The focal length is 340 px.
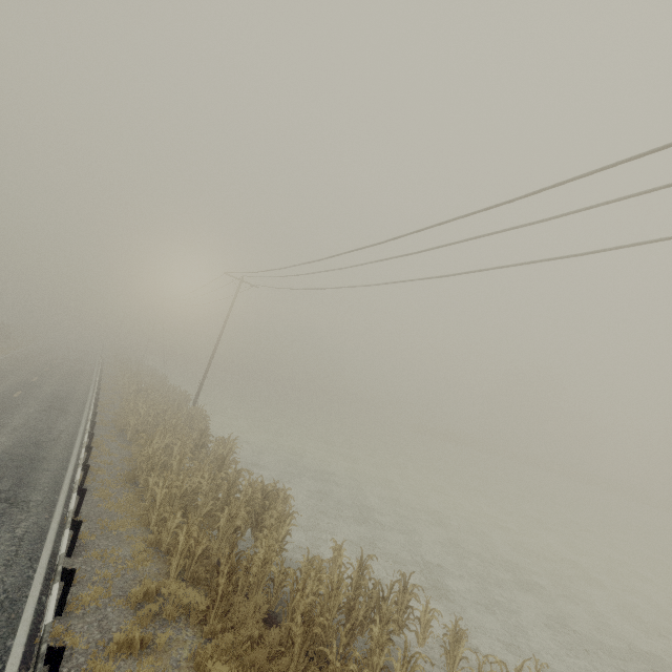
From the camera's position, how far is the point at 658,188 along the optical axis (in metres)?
5.96

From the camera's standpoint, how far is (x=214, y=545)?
1000 cm

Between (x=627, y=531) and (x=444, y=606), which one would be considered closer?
(x=444, y=606)

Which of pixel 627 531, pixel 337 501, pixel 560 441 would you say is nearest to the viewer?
pixel 337 501

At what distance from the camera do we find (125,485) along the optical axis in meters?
13.0

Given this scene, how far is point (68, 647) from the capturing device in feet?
20.8

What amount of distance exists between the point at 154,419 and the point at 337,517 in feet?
38.1

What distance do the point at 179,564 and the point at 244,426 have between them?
23102 mm

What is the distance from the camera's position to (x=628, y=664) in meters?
10.8

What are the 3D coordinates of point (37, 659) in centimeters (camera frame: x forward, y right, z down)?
(506, -450, 488)

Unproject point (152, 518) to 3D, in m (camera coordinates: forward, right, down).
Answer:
(9.81, -5.35, 5.32)

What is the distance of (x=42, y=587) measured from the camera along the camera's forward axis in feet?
24.2

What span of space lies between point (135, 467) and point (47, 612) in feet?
30.4

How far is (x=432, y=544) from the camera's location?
1603cm

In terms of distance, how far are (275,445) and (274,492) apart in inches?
585

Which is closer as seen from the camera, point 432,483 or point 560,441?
point 432,483

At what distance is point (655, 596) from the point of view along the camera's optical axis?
665 inches

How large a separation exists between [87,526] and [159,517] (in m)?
1.91

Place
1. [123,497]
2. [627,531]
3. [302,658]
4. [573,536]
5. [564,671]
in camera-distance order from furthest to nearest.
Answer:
[627,531] → [573,536] → [123,497] → [564,671] → [302,658]

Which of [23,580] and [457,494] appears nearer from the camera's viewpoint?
[23,580]
